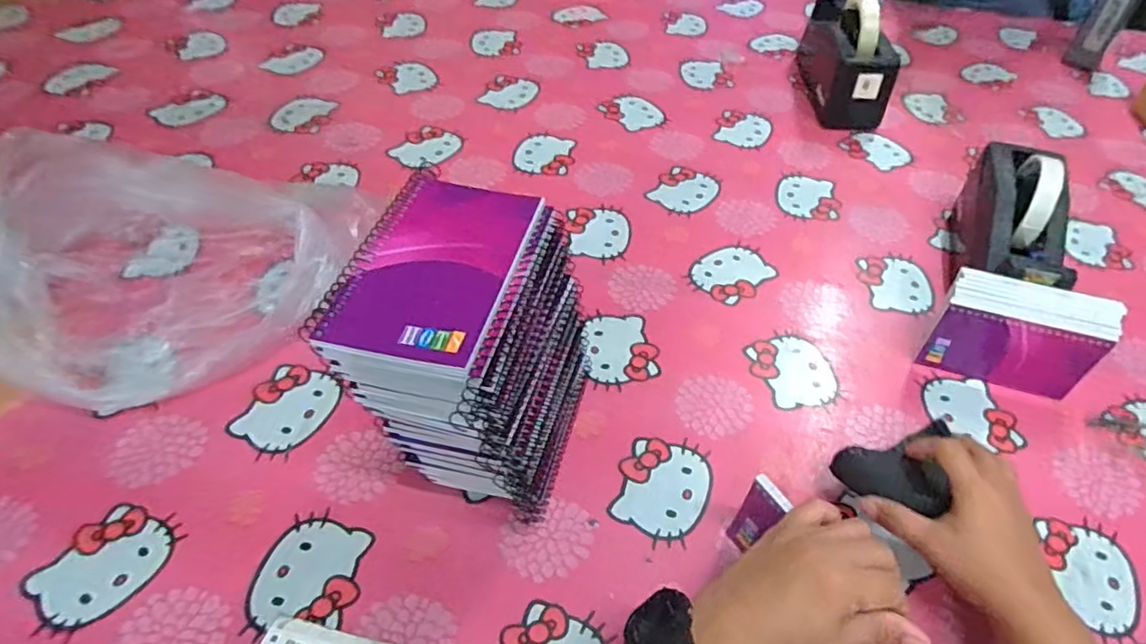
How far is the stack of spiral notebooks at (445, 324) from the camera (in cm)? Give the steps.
Edge pixels: (541, 198), (429, 481)
Real size: about 21.1 cm
Apparent size = sqrt((541 - 429)^2 + (481 - 198)^2) = 304 px
Focal length: about 590 px
Distance from the camera = focal length * real size / apparent size = 590 * 21.1 / 304 = 41.0 cm
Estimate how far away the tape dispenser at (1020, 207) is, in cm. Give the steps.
Edge pixels: (1012, 144), (1012, 278)
Real size: about 13.1 cm
Apparent size = 278 - 144 = 134 px
Distance from the camera = focal length * real size / apparent size = 590 * 13.1 / 134 = 57.7 cm
